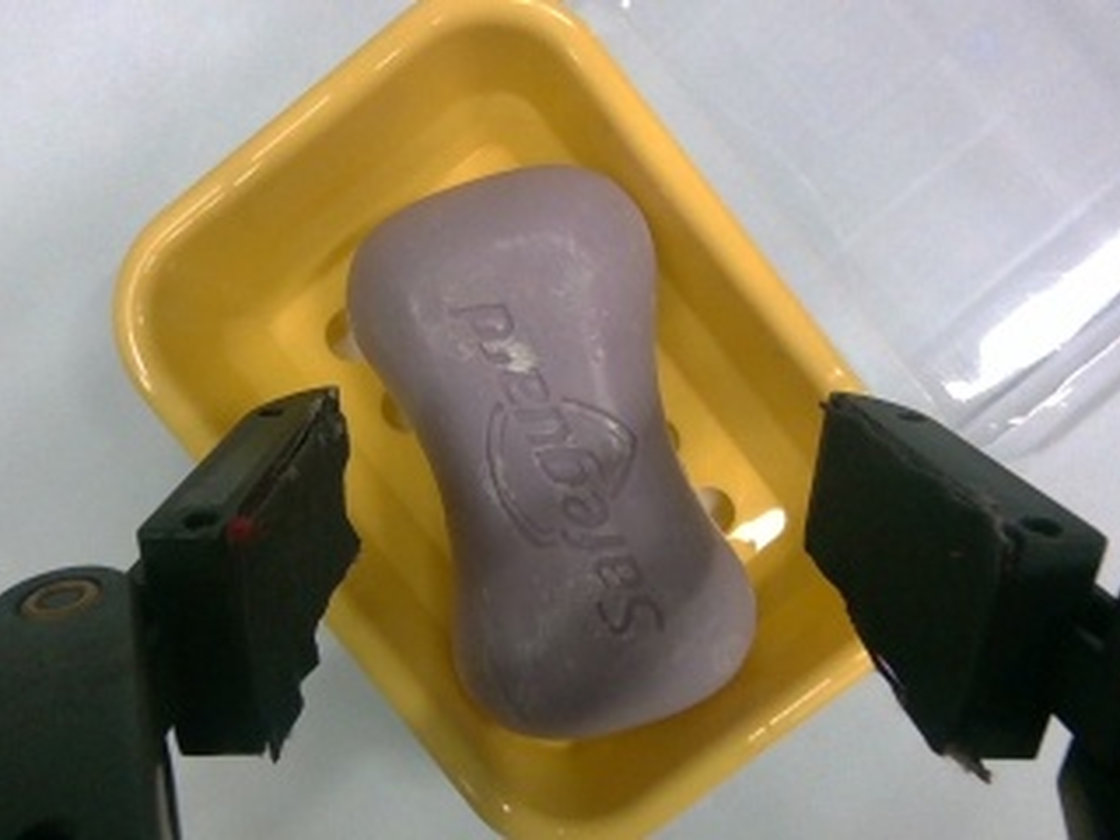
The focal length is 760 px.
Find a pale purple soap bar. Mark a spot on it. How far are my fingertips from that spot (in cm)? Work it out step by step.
Where the fingertips would meet: at (576, 470), depth ~ 11.4 cm
Pale purple soap bar: at (502, 274), depth ~ 9.7 cm
Ahead = object depth - fingertip depth = 9.7 - 11.4 = -1.7 cm
Right of the fingertips ~ -1.1 cm
Down from the fingertips ~ -2.6 cm
Straight-line distance = sqrt(ahead**2 + right**2 + down**2) = sqrt((-1.7)**2 + (-1.1)**2 + (-2.6)**2) = 3.3 cm
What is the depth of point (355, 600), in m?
0.126
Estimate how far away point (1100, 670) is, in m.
0.065
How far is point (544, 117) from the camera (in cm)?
13.3
